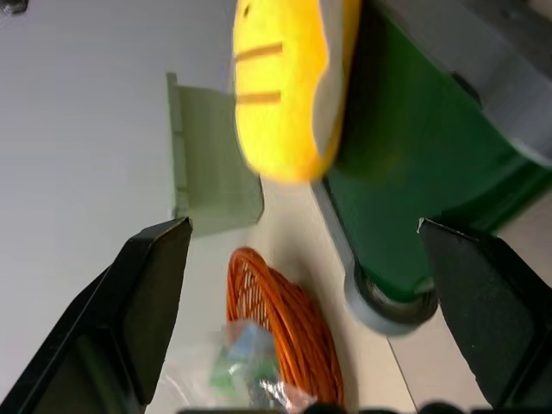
dist the toy @ x=285, y=87 to point x=493, y=306 ... 0.087 metres.
camera range to the toy @ x=285, y=87 ... 0.115 metres.
point x=507, y=361 z-depth ... 0.067 metres.
estimated depth of point x=255, y=193 ... 0.530 metres.
depth of point x=310, y=249 ... 0.361 metres.
point x=310, y=249 distance from point x=255, y=193 ... 0.194 metres.
range offset point x=276, y=60 behind point x=493, y=306 ... 0.046 metres.
point x=147, y=285 distance from lens ... 0.069 metres.
